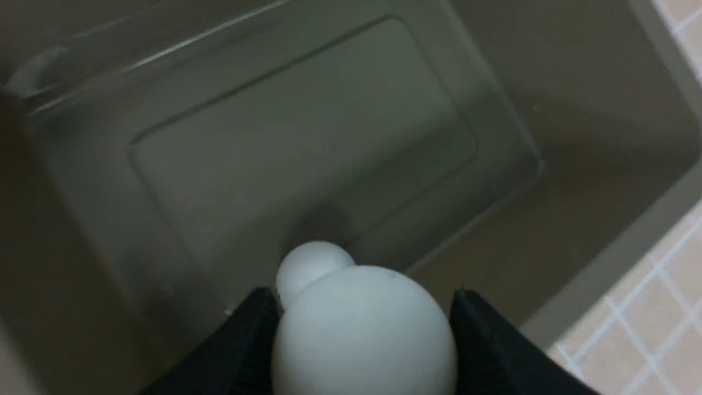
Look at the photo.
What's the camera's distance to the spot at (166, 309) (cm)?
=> 23.3 cm
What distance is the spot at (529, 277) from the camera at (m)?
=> 0.220 m
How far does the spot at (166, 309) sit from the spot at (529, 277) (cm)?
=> 16.7 cm
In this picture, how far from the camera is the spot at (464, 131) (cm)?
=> 30.5 cm
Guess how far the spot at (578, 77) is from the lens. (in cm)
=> 27.1 cm
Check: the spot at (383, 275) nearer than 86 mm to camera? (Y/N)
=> N
